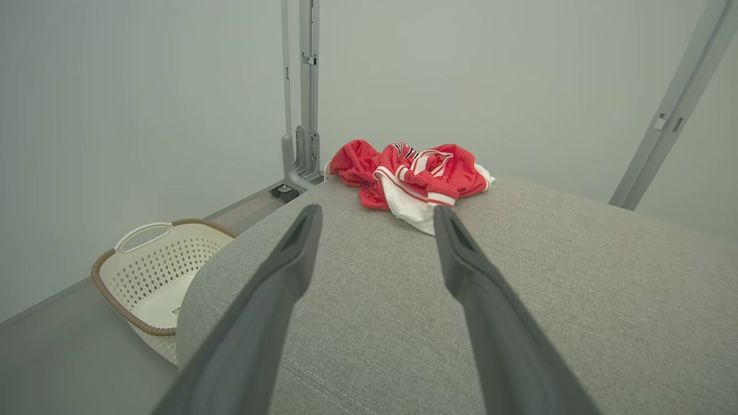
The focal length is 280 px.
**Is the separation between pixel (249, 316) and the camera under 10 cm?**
yes

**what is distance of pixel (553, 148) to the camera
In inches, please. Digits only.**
30.1

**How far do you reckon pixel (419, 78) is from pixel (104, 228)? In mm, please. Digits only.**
886

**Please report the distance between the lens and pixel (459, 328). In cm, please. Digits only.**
24.9

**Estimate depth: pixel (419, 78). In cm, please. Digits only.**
85.7

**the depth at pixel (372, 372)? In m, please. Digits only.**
0.224

